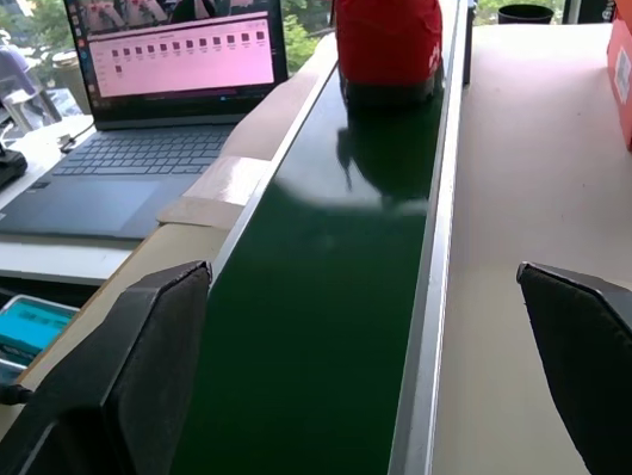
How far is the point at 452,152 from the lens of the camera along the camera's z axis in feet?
0.788

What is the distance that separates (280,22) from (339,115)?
38.9 cm

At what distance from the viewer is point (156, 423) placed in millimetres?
70

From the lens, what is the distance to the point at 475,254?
25.5cm

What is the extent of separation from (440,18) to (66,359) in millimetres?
262

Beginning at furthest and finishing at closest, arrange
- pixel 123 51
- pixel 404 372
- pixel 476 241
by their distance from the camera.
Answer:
pixel 123 51
pixel 476 241
pixel 404 372

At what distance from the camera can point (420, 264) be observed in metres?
0.178

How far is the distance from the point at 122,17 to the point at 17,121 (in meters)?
0.245

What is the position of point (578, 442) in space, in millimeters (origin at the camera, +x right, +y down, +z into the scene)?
(45, 35, 78)

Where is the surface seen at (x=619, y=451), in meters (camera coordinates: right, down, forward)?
(0.046, 0.032, 0.068)

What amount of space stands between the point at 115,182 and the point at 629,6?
0.559m

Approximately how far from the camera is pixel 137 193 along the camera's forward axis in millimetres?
568

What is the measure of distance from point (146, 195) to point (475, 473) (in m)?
0.493

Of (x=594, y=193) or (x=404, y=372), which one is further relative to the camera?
(x=594, y=193)

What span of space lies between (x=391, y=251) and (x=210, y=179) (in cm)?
23.4

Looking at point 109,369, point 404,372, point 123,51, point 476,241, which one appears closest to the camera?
point 109,369

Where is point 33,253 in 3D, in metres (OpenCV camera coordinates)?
(-0.316, 0.018, 0.531)

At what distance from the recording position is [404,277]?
0.174 meters

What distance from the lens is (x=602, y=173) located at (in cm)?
30.1

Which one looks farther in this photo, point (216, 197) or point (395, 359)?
point (216, 197)

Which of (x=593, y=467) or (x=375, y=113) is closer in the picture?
(x=593, y=467)

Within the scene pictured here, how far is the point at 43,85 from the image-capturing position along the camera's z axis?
0.794m

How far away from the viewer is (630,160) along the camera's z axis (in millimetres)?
308
